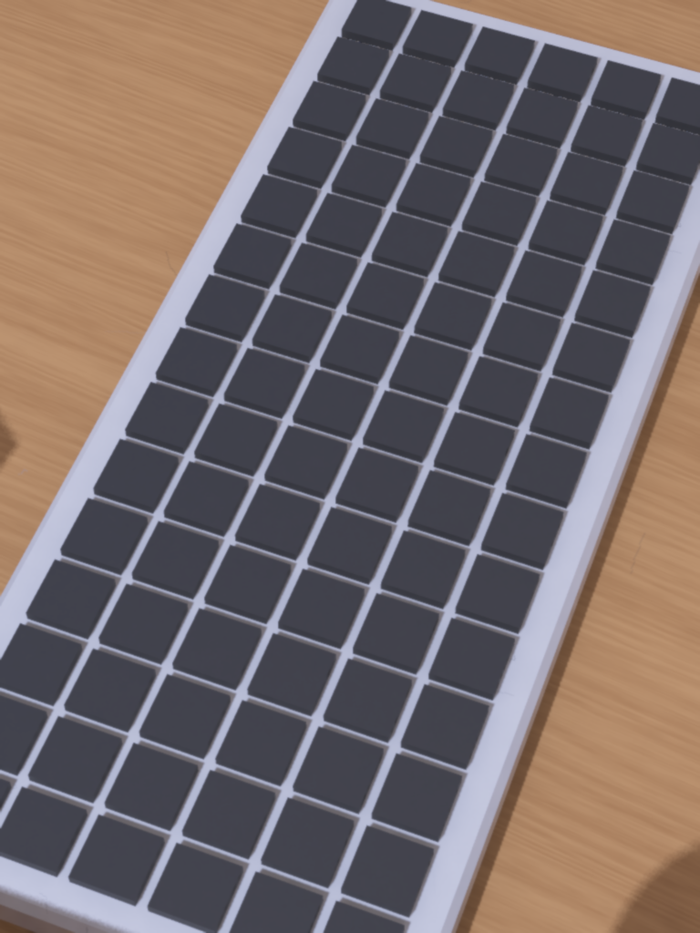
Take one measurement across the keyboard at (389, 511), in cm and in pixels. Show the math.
True span ≈ 13.0 cm
Opposite edges: (106, 406), (584, 583)
Span in the image = √((584 - 106)² + (583 - 406)²) = 510 px
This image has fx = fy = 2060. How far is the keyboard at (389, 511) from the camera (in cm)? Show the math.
Depth = focal length × true span / span in the image = 2060 × 13.0 / 510 = 52.5 cm
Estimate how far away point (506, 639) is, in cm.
48.7
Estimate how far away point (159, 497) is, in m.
0.511
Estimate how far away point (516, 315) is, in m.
0.541
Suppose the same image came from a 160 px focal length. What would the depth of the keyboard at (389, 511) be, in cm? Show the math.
Depth = focal length × true span / span in the image = 160 × 13.0 / 510 = 4.1 cm
